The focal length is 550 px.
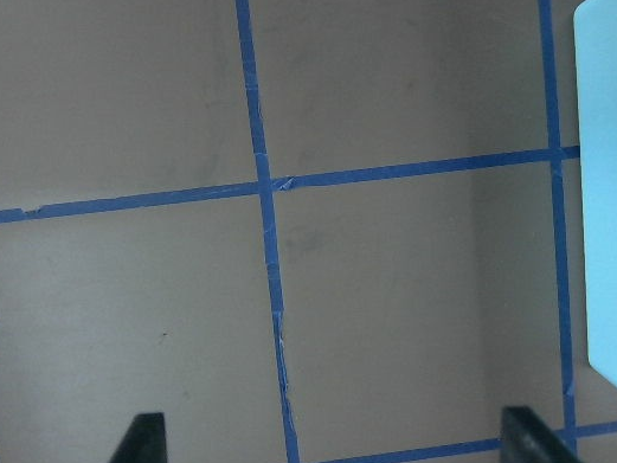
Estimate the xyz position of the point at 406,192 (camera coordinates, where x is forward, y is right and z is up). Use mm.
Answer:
(449, 79, 32)

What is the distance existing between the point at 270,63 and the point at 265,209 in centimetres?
11.4

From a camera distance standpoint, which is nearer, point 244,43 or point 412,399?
point 244,43

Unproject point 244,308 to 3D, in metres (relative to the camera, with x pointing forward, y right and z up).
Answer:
(0.450, -0.052, -0.063)

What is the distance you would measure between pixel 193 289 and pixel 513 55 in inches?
12.49

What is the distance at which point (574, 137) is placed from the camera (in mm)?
454

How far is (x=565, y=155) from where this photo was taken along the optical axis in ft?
1.494

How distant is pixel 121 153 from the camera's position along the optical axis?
426mm

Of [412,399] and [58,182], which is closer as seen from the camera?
[58,182]

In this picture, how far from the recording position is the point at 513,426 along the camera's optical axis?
5.48 inches

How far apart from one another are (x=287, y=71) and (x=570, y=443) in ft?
1.306

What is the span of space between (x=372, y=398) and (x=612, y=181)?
0.252m

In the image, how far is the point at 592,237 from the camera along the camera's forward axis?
450mm

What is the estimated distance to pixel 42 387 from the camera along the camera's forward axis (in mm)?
444

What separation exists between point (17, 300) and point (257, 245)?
0.647 feet

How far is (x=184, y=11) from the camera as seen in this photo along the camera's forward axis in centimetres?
41.7

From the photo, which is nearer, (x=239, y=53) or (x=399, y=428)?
(x=239, y=53)

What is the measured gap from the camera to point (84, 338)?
17.40 inches

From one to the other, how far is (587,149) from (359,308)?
0.222 meters

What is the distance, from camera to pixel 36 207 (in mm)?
426

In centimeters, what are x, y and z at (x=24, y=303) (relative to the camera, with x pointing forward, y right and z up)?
(43.5, -22.8, -5.8)
